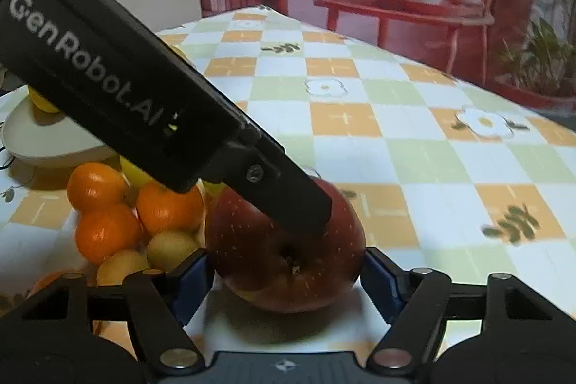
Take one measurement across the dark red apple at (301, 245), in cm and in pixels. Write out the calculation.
Real size ≈ 5.7 cm
Edges: (209, 256), (364, 238)
Size in pixels = √((364 - 209)² + (256 - 238)²) = 156 px
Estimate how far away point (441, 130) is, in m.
0.287
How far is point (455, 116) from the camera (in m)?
0.306
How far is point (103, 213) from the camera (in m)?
0.170
